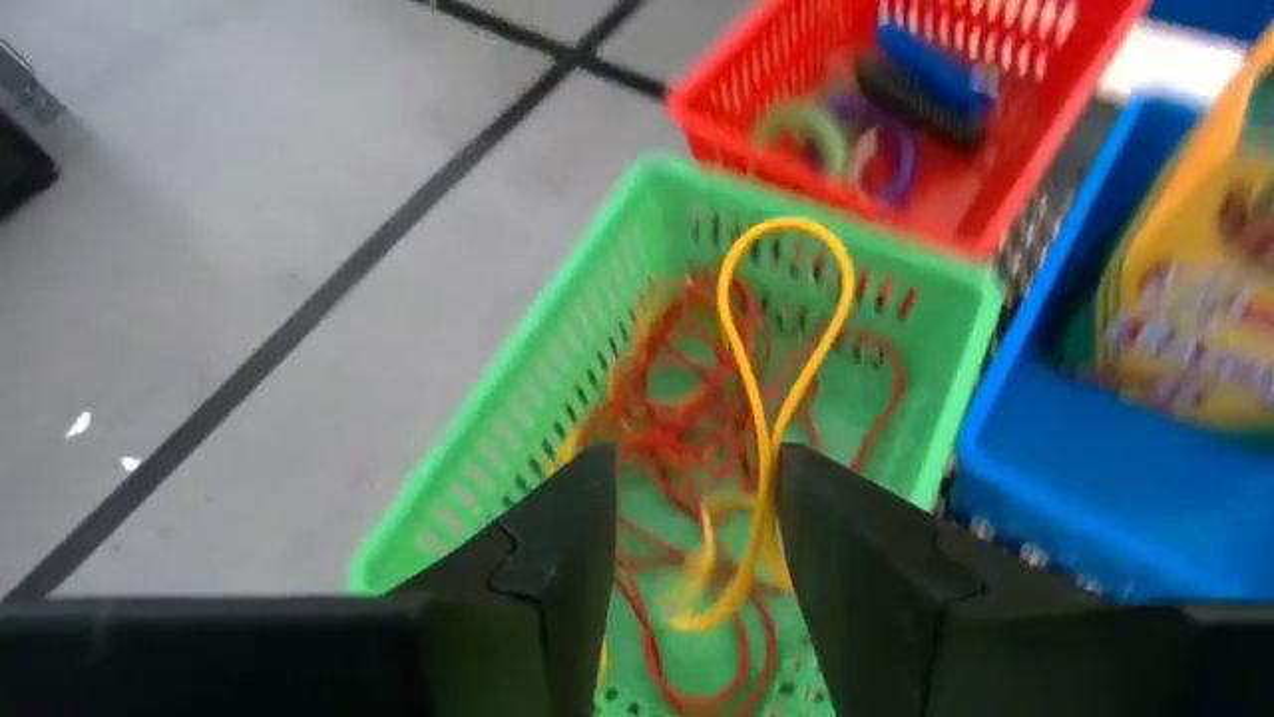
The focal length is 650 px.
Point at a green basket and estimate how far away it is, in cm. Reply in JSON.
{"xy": [679, 210], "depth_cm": 20.9}
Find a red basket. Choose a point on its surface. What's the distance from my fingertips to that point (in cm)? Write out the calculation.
Where the fingertips would meet: pixel (702, 477), depth: about 11.0 cm
Red basket: pixel (1050, 40), depth: about 25.9 cm
Forward = object depth - fingertip depth = 25.9 - 11.0 = 14.9 cm
Right of the fingertips: about 15.6 cm
Down from the fingertips: about -15.1 cm
Straight-line distance = sqrt(forward^2 + right^2 + down^2) = sqrt(14.9^2 + 15.6^2 + (-15.1)^2) = 26.3 cm
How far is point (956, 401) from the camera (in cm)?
15.9
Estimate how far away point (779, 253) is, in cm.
20.6
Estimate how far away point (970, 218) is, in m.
0.240
